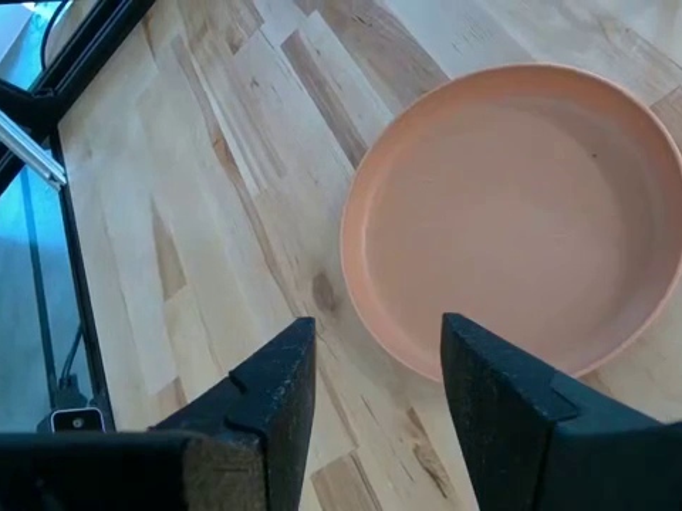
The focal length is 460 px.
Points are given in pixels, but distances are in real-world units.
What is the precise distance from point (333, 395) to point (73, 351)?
0.31m

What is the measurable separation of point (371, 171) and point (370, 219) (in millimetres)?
33

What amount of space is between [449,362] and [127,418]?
40.1 cm

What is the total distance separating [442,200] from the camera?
0.29 metres

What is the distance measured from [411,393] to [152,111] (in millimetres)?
407

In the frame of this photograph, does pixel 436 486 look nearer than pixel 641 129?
No

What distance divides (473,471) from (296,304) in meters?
0.26

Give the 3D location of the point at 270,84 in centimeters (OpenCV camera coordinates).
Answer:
(-6.2, -15.0, 40.4)

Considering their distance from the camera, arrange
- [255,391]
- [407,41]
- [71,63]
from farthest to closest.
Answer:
[71,63], [407,41], [255,391]

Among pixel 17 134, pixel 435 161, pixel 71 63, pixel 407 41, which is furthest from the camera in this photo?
pixel 71 63

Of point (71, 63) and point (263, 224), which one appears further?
point (71, 63)

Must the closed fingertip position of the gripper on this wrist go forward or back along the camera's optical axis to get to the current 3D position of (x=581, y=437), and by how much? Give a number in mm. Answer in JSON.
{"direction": "back", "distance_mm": 53}

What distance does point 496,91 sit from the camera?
280mm

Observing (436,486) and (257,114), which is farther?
(257,114)

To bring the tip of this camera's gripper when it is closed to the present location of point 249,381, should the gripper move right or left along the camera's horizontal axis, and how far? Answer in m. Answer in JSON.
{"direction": "left", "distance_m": 0.024}

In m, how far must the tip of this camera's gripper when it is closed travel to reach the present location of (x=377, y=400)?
0.19

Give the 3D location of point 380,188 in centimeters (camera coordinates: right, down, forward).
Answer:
(2.7, -4.6, 31.7)

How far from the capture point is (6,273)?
2.50 metres

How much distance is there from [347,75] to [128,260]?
0.28m

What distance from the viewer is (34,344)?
2185 millimetres

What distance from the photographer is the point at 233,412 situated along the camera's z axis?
62mm

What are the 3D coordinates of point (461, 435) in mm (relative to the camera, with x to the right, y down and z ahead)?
(24, 35, 91)

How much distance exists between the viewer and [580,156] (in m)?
0.26

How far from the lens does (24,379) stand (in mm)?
2162

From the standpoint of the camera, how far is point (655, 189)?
0.23 meters

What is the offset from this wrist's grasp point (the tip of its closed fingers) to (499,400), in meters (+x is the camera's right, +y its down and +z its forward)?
(0.016, 0.005, -0.035)

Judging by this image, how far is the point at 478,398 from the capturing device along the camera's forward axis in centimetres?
8.2
